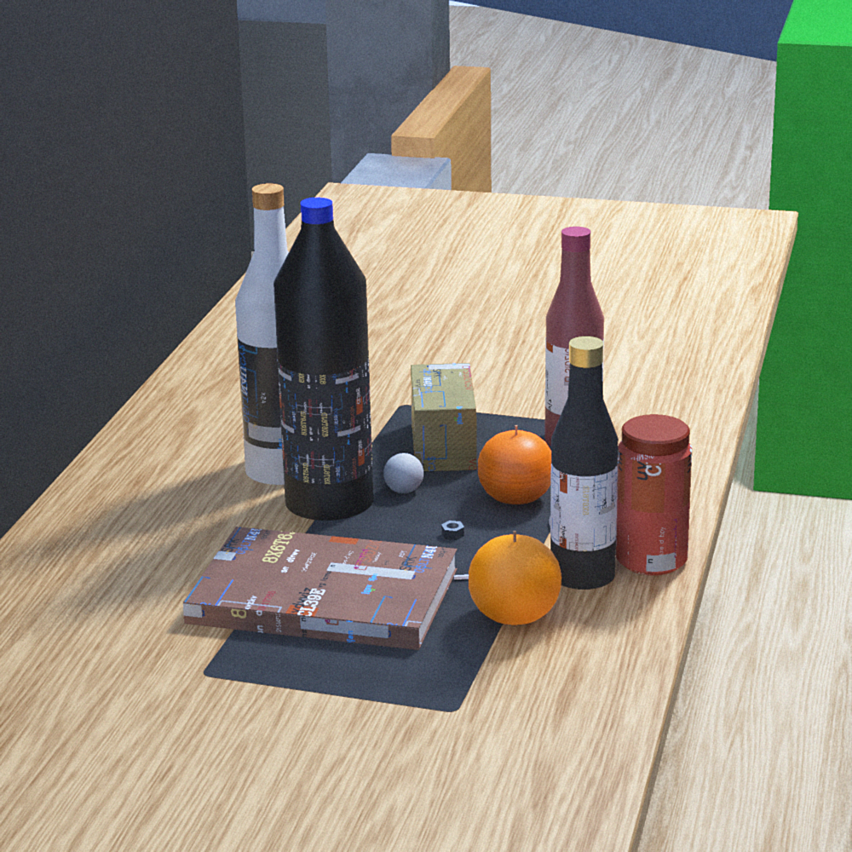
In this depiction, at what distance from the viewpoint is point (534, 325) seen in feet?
8.066

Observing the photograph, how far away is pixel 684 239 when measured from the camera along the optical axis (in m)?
2.719

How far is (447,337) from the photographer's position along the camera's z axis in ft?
7.964

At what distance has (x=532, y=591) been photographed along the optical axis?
1782 mm

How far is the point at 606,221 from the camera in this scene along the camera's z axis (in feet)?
9.158

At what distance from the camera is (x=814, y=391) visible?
327.4 centimetres

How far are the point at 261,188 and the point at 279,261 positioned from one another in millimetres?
73

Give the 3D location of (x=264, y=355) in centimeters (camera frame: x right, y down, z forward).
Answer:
(-15.9, -6.9, 202.5)

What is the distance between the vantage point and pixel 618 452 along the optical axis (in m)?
1.873

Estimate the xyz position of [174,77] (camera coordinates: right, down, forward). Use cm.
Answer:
(-32.8, -45.5, 268.5)

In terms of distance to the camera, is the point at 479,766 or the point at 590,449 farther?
the point at 590,449

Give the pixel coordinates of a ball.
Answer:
(403,473)

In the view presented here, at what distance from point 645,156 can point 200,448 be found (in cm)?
303.2

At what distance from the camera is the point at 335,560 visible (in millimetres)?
1891

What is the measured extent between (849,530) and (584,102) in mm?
2439

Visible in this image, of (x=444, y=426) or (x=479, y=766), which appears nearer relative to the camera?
(x=479, y=766)

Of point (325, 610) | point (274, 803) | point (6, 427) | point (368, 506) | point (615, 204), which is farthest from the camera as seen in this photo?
point (615, 204)

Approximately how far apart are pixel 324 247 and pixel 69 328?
0.606 metres
